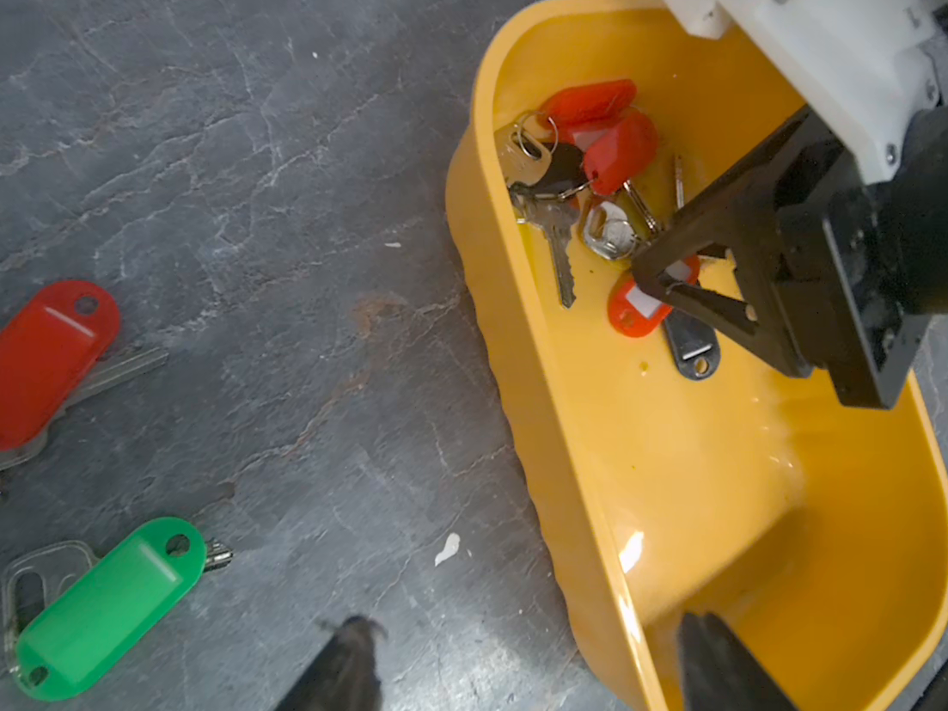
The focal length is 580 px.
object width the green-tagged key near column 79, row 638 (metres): 0.022
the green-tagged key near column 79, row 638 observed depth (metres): 0.152
